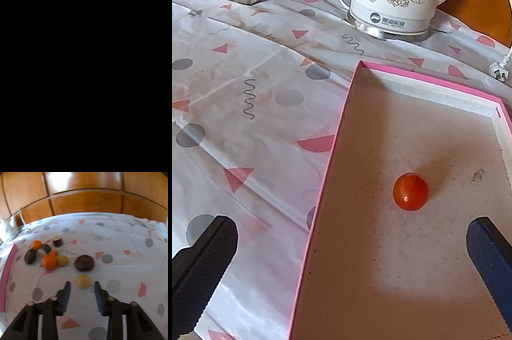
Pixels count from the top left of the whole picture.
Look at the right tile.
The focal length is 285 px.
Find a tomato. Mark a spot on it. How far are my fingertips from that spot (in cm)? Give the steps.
Where the fingertips would meet: pixel (350, 209), depth ≈ 13.1 cm
Tomato: pixel (410, 191), depth ≈ 20.8 cm
Ahead = object depth - fingertip depth = 20.8 - 13.1 = 7.7 cm
Right of the fingertips ≈ 4.5 cm
Down from the fingertips ≈ 0.8 cm
Straight-line distance = √(ahead² + right² + down²) = √(7.7² + 4.5² + 0.8²) = 9.0 cm
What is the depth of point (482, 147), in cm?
29.1
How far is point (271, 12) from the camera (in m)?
0.452
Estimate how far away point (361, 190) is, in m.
0.227
